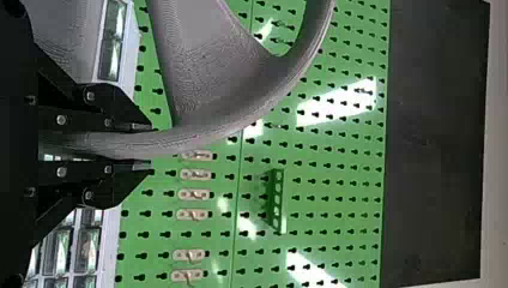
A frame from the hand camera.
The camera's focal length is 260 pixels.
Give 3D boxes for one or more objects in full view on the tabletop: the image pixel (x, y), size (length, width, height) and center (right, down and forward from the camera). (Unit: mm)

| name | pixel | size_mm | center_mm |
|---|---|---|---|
| green plastic bracket | [277, 219] | [159, 30, 72] | [61, 148, 688] |

